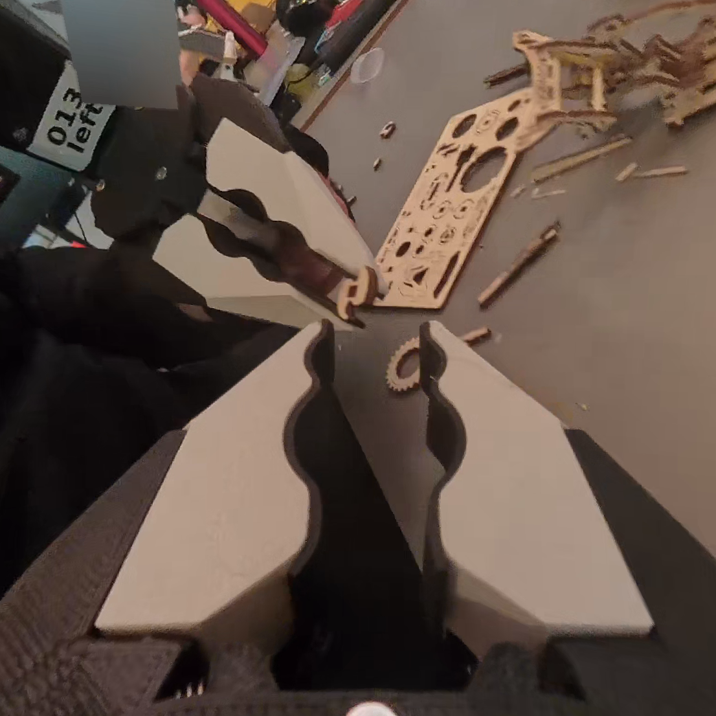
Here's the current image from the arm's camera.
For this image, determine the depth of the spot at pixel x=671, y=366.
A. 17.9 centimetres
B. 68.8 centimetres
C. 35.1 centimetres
A
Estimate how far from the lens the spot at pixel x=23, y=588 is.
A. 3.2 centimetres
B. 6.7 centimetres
B
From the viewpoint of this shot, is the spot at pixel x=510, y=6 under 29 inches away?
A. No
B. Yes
B
